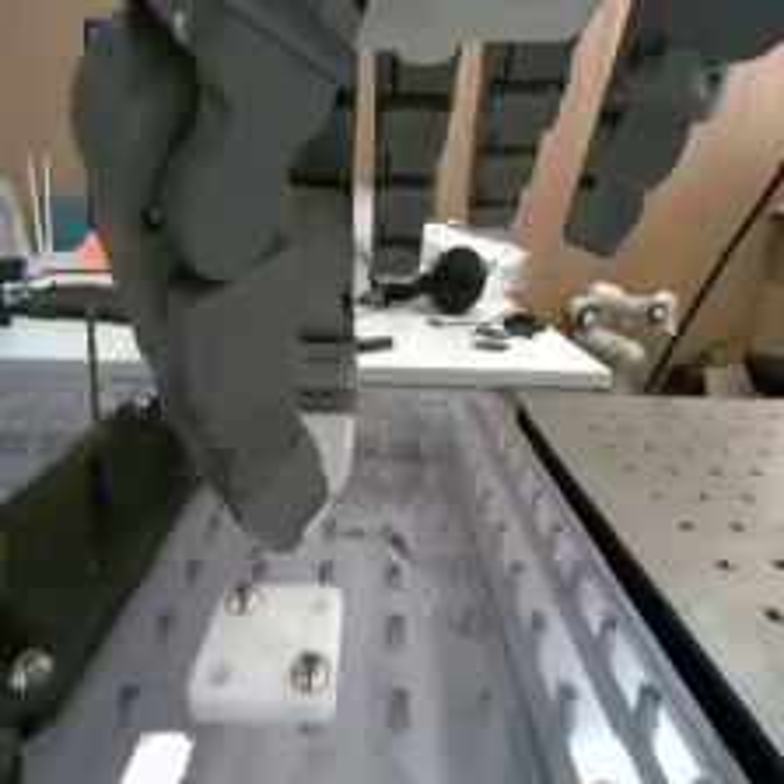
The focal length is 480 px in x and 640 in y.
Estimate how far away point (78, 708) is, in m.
0.125
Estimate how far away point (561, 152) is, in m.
2.311
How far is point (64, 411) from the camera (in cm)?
28.9
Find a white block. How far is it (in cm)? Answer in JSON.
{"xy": [243, 670], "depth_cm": 12.9}
